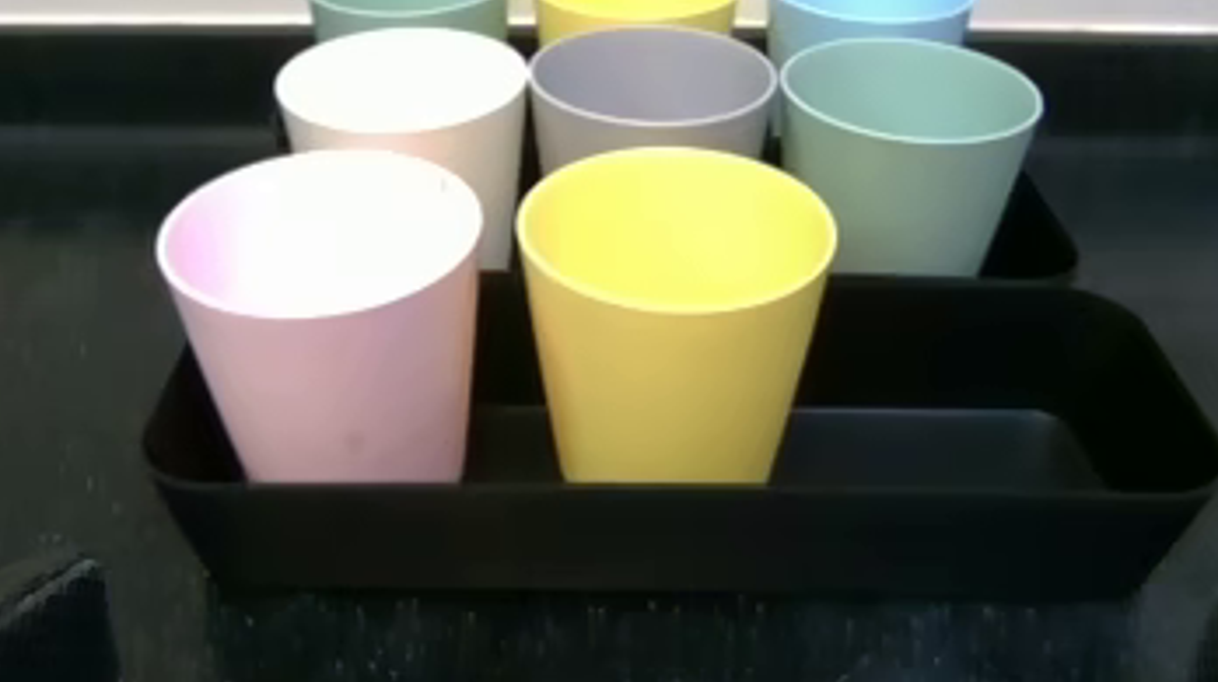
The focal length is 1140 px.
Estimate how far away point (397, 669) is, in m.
0.27
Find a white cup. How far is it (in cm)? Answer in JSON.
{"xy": [404, 117], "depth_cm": 33.8}
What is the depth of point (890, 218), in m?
0.32
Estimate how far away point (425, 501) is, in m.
0.26
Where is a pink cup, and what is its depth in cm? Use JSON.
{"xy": [327, 316], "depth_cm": 23.7}
